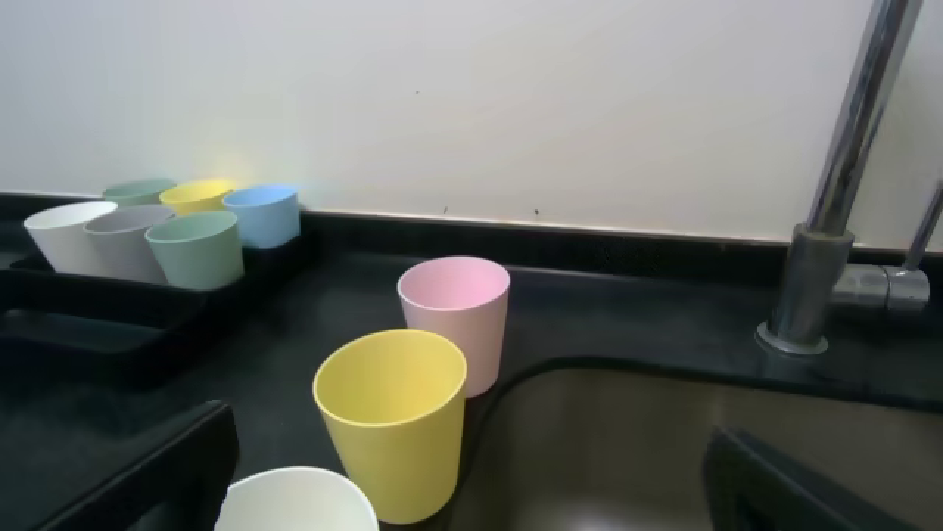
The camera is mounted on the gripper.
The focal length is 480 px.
Suppose you trimmed away the left half of the picture. Would most of the faucet remain?

Yes.

Scanning this photo from top to bottom, which of the pink cup or the faucet do you reach last?

The pink cup.

With x counting up from the image's left edge, would assigning the pink cup's x to the faucet by mistake give an x that is too large or too small?

Too small.

If you swept your eyes up from the bottom edge of the picture, which of the faucet or the pink cup would you come to first?

The pink cup.

